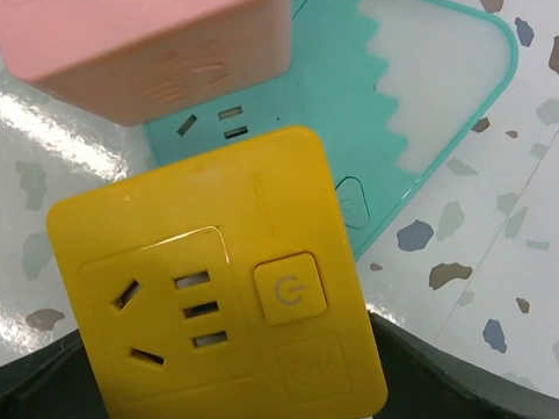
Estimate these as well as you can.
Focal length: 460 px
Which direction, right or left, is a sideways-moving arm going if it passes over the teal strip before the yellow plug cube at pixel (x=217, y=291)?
left

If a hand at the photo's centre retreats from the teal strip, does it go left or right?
left

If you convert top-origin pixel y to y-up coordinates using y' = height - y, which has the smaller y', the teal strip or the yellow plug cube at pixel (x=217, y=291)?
the yellow plug cube

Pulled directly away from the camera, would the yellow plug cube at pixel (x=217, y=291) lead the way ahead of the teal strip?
no

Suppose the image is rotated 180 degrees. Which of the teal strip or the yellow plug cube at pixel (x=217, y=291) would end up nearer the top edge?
the yellow plug cube

